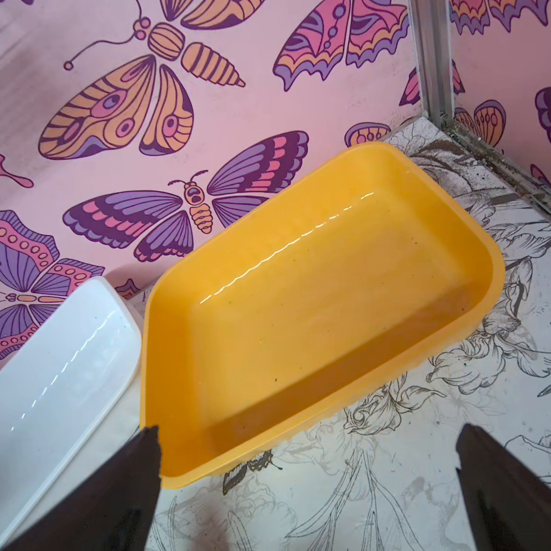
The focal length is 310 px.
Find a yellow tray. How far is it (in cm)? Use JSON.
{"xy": [357, 272], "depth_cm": 36.4}
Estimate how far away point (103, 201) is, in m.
0.456
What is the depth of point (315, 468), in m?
0.282
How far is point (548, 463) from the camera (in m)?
0.220
